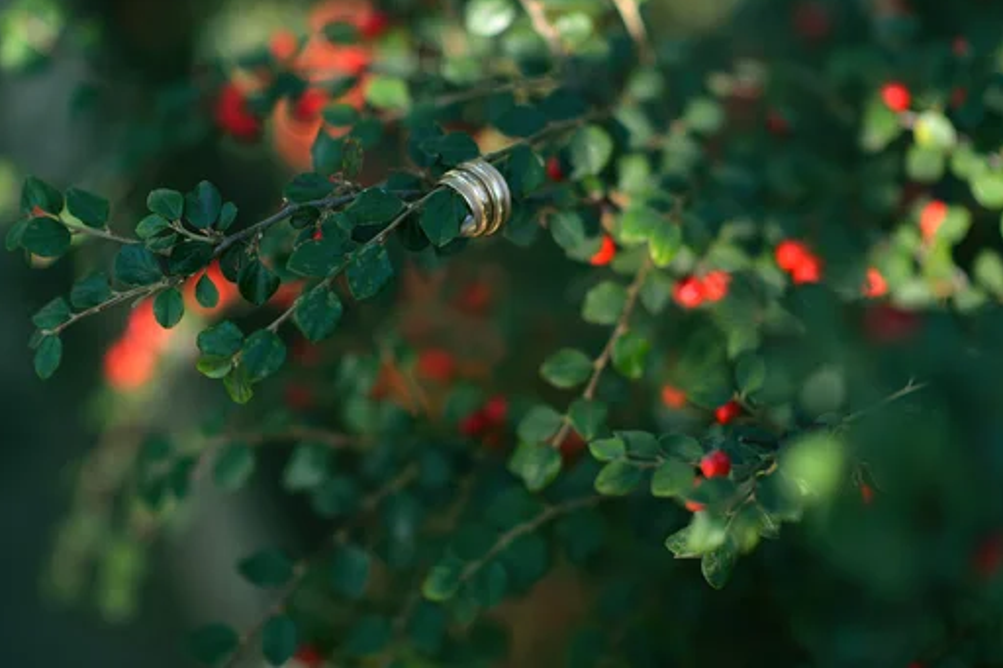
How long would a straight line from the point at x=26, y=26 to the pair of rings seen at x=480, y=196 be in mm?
About 231 mm
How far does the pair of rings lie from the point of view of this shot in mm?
About 443 mm
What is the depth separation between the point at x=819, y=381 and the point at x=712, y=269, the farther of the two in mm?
About 73 mm
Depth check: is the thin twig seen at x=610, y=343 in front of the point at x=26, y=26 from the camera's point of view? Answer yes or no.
Yes
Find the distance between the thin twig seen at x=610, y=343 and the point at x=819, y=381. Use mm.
About 72 mm
